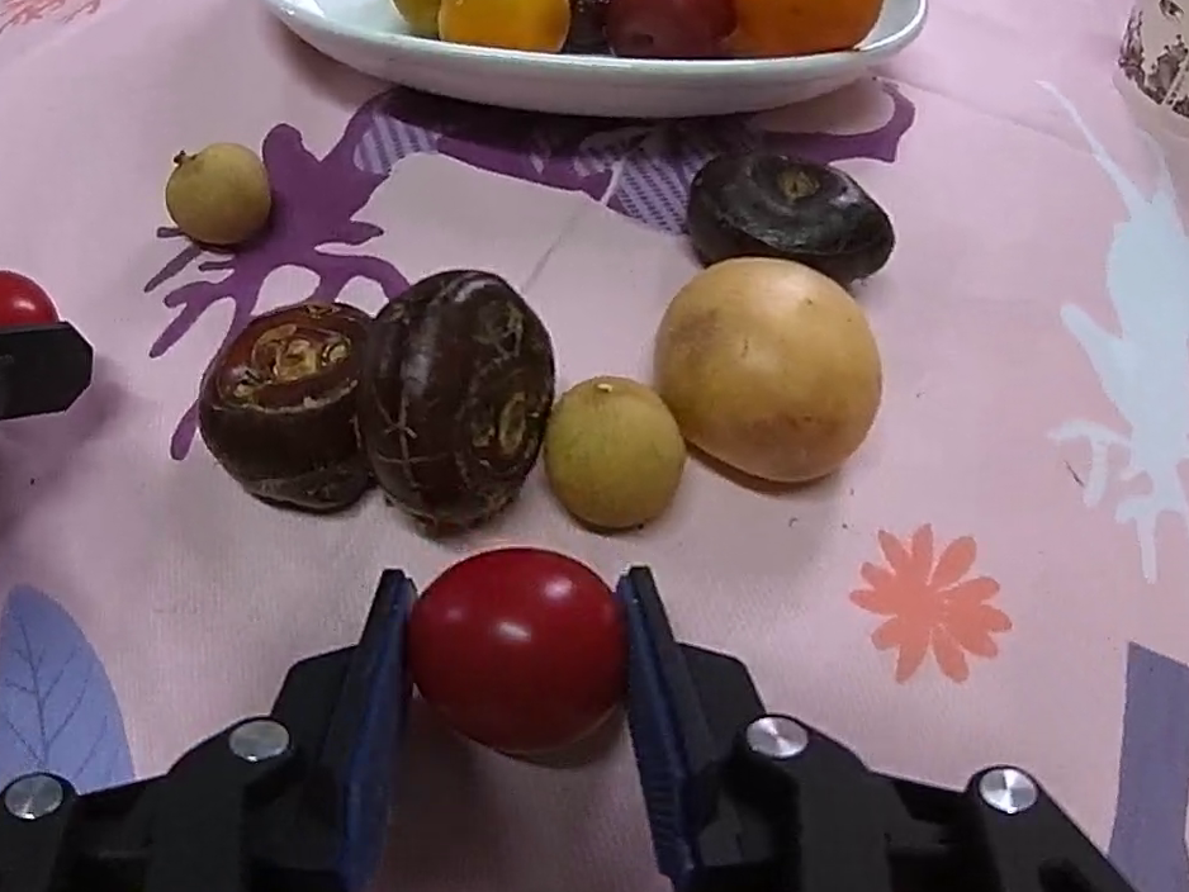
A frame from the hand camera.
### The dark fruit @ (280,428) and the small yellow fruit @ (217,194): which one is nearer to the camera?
dark fruit

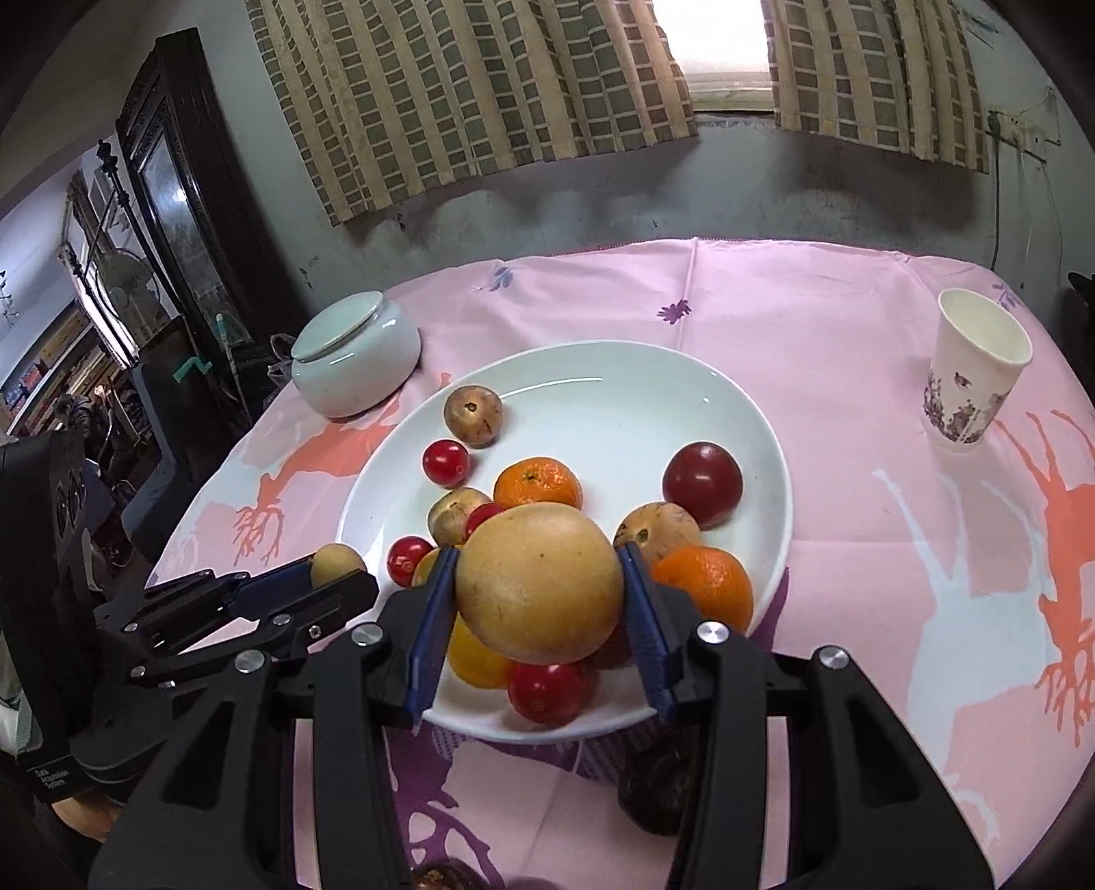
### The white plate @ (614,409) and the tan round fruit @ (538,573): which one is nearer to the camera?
tan round fruit

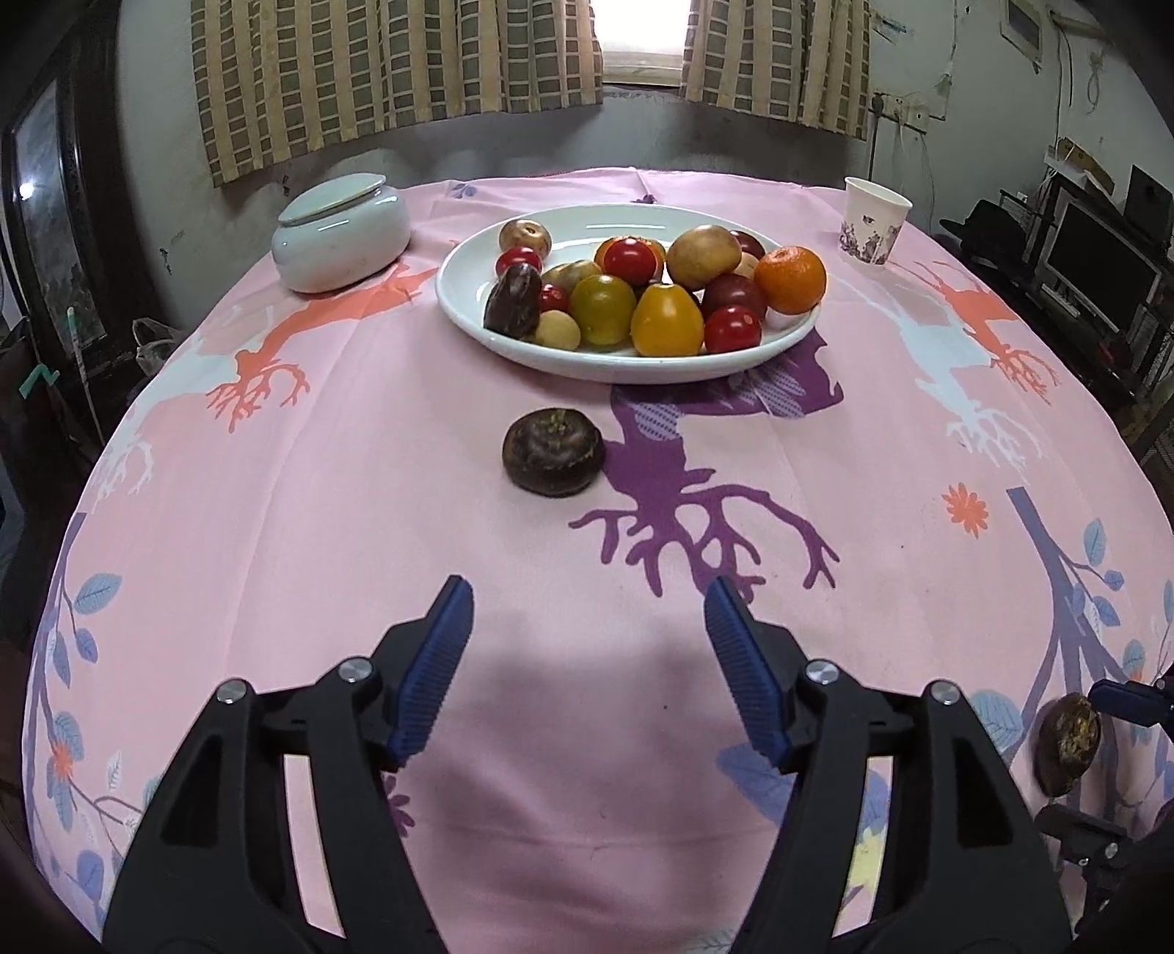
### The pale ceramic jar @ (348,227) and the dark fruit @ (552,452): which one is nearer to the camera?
dark fruit

